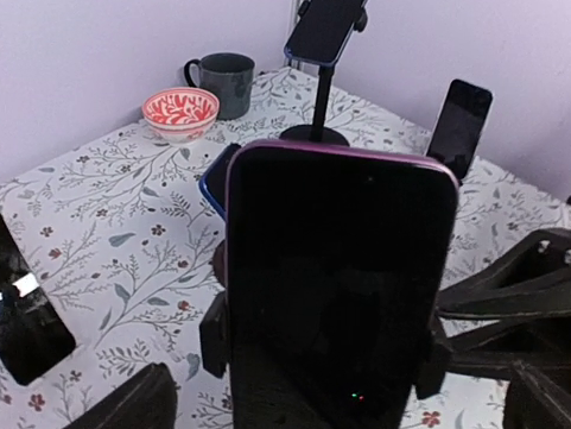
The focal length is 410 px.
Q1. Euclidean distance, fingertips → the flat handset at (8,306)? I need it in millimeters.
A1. The fingertips are 318 mm from the flat handset at (8,306).

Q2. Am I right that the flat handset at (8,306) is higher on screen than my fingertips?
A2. Yes.

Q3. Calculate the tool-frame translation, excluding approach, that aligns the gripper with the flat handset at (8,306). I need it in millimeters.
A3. The sideways and vertical offset from the gripper's axis to the flat handset at (8,306) is 274 mm left and 110 mm down.

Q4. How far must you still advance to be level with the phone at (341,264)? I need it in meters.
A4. About 0.04 m along the axis.

